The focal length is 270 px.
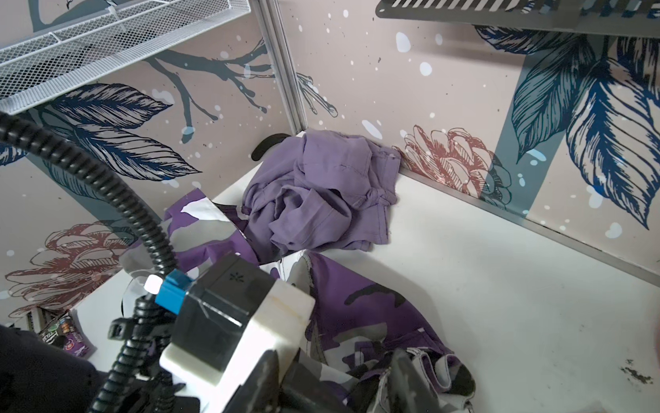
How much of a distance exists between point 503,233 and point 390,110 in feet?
1.07

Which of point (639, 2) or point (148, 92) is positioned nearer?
point (639, 2)

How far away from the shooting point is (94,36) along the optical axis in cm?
44.4

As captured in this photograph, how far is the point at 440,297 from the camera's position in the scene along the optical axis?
0.42 m

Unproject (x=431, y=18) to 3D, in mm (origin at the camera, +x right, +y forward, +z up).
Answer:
(110, 291, 190)

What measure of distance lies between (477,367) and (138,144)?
72.8cm

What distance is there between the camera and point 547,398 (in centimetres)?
32.2

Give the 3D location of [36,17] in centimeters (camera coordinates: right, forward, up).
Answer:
(-44.9, 41.8, 26.9)

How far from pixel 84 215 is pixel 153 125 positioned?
0.22m

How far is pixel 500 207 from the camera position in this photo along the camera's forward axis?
534mm

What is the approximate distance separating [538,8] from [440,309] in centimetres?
35.9

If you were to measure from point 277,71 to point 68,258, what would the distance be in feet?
2.05

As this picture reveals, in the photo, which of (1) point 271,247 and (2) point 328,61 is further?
(2) point 328,61

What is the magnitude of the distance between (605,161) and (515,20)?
0.952 feet

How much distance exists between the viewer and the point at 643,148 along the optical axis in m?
0.35

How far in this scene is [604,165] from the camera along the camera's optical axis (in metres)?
0.39

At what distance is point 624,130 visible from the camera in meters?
0.35

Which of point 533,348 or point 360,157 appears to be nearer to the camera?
point 533,348

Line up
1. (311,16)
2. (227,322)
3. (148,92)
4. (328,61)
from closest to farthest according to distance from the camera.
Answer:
(227,322) < (148,92) < (311,16) < (328,61)

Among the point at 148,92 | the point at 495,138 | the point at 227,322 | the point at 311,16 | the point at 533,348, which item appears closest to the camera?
the point at 227,322

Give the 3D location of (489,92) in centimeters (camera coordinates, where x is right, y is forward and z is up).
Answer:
(26.4, 43.9, 17.5)

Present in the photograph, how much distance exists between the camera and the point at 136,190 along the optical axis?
608mm

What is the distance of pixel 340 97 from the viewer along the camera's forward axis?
682 millimetres
